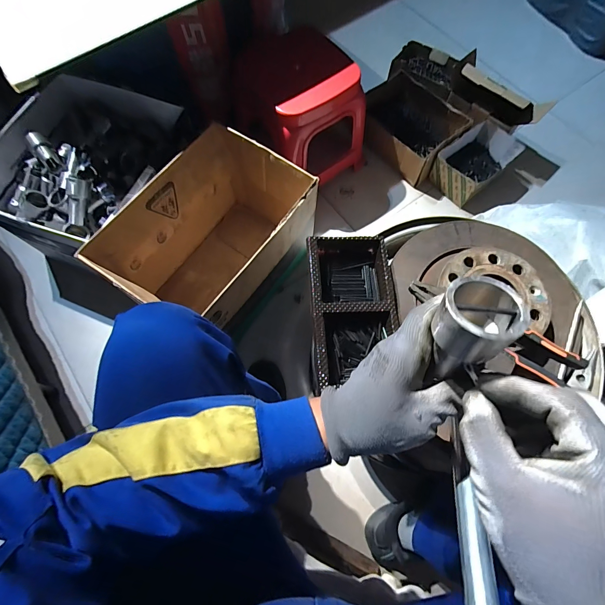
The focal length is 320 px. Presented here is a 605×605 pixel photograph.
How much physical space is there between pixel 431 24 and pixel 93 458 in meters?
1.466

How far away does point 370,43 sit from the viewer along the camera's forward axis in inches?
41.75

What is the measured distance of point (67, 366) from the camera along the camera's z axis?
2.489ft

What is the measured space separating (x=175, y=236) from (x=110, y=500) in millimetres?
591

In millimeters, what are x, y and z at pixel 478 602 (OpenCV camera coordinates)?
(109, 186, 201)

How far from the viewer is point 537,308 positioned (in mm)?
427

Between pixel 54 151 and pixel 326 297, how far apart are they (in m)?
0.630

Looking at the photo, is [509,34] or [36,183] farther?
[509,34]

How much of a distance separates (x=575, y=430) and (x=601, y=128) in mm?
1290

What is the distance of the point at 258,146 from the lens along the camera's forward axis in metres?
0.627

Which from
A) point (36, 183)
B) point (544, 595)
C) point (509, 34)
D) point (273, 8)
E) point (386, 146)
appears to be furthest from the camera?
point (509, 34)

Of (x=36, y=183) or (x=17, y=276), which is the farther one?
(x=17, y=276)

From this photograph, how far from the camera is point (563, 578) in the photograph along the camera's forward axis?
15.8 cm

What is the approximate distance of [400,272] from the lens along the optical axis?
1.563 ft

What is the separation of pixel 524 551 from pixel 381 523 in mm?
544

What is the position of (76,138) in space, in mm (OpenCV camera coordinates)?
(-478, -348, 687)

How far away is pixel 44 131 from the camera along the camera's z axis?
2.074 feet

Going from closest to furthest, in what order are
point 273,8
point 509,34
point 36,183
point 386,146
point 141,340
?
point 141,340, point 36,183, point 273,8, point 386,146, point 509,34

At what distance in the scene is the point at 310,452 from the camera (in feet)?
0.819

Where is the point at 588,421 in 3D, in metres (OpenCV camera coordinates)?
(0.144, 0.060, 0.164)

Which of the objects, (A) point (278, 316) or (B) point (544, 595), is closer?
(B) point (544, 595)

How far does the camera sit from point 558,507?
159 mm

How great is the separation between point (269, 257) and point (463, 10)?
1209mm
